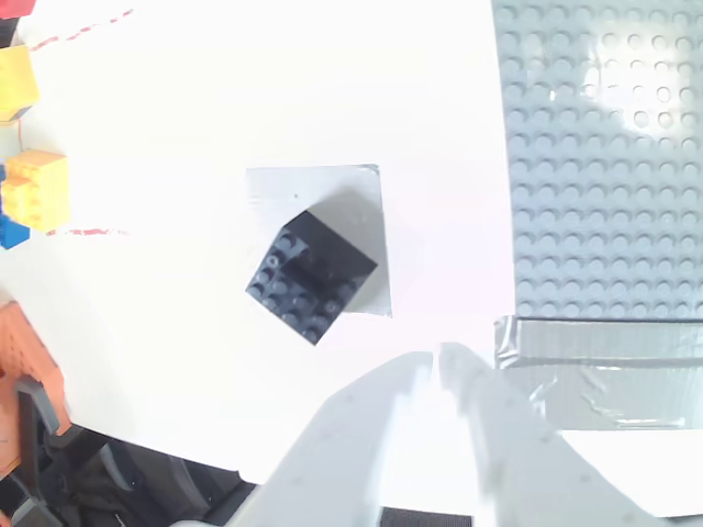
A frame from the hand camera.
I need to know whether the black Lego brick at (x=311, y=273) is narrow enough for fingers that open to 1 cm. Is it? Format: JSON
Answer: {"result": false}
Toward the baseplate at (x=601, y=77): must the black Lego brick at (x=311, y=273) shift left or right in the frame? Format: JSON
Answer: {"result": "right"}
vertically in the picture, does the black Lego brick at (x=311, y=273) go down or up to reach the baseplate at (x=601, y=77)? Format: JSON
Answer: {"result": "up"}
